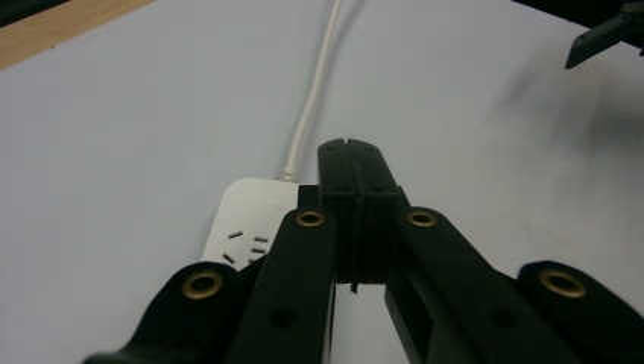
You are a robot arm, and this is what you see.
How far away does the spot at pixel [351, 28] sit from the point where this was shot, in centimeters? About 35.8 cm from the camera.
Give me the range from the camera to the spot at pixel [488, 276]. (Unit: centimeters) 5.9 cm, roughly.
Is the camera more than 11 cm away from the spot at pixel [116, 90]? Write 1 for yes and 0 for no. 1
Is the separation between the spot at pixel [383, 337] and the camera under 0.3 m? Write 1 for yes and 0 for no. 1
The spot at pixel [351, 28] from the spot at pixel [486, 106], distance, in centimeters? Estimated: 16.5 cm.
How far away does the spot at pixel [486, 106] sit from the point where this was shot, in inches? I'd estimate 11.9 in.
